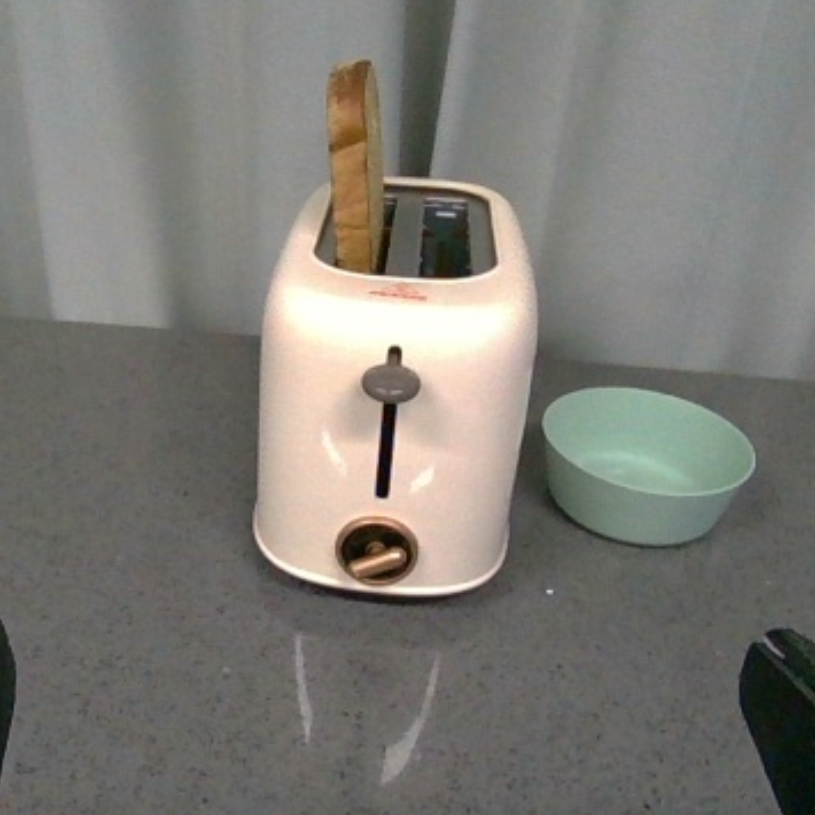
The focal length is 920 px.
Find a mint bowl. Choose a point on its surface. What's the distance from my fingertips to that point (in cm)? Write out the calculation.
Where the fingertips would meet: at (368, 656), depth ≈ 10.2 cm
Mint bowl: at (648, 467), depth ≈ 58.9 cm
Ahead = object depth - fingertip depth = 58.9 - 10.2 = 48.7 cm
Right of the fingertips ≈ 22.3 cm
Down from the fingertips ≈ -1.9 cm
Total distance = sqrt(ahead^2 + right^2 + down^2) = sqrt(48.7^2 + 22.3^2 + (-1.9)^2) = 53.6 cm
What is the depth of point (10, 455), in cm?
60.2
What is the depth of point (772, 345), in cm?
71.8
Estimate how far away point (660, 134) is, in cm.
64.6
